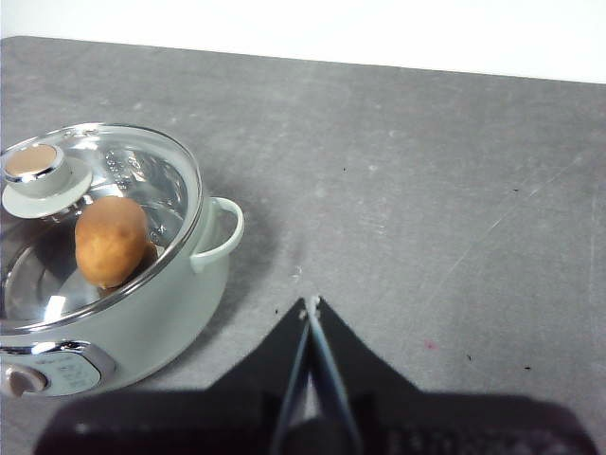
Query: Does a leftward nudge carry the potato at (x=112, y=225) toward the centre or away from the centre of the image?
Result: Away from the centre
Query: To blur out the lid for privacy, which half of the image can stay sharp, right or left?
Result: Right
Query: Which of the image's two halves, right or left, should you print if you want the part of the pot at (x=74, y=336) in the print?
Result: Left
